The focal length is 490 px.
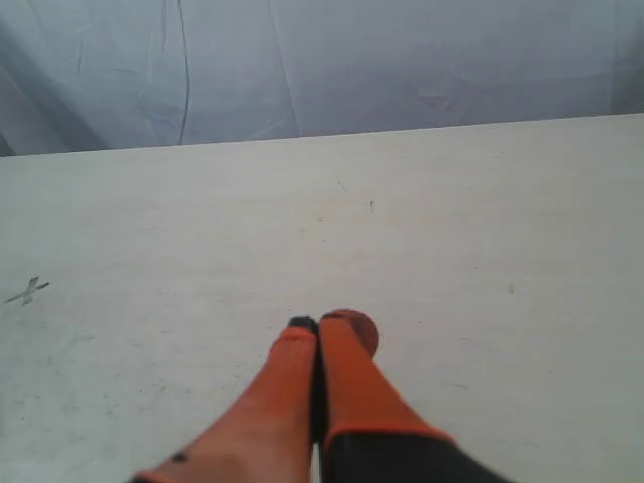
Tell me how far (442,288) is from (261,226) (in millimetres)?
211

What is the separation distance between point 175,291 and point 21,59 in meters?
0.664

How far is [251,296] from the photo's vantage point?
44.5 centimetres

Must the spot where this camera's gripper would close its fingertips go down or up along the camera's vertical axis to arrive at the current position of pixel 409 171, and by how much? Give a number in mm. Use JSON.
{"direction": "up", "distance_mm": 91}

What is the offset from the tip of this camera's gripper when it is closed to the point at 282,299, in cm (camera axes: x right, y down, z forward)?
(-3.3, 3.6, 31.5)

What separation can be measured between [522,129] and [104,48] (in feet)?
2.175

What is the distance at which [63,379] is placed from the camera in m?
0.399

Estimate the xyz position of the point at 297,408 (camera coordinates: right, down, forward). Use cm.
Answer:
(-0.4, 2.9, 7.8)

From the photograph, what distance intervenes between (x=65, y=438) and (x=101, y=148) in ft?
2.334

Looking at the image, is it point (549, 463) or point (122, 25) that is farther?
point (122, 25)

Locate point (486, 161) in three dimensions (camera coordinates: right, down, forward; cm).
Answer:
(19.1, -6.9, 57.2)

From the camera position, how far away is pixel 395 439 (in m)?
0.069

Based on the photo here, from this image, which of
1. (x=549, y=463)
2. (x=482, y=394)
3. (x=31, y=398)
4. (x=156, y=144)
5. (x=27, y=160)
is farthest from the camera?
(x=156, y=144)

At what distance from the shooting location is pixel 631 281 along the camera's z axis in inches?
15.33

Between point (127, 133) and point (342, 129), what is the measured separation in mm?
405

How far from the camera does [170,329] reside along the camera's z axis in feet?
1.398

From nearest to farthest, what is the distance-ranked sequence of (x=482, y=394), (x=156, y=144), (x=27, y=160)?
(x=482, y=394) → (x=27, y=160) → (x=156, y=144)

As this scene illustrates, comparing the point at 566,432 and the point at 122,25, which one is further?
the point at 122,25

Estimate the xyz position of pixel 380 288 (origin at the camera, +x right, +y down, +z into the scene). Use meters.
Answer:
(0.052, 0.057, 0.427)

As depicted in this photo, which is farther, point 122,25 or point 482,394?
point 122,25

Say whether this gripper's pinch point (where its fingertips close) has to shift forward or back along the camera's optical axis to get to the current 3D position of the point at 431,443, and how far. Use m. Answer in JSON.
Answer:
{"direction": "back", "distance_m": 0.051}

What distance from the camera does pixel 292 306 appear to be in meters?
0.426

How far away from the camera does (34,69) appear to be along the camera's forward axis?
0.884m

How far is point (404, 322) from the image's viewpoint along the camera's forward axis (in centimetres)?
39.1

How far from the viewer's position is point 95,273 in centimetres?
51.4

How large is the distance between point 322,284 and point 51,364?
0.769 feet

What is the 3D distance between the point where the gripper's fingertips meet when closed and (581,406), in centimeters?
26.5
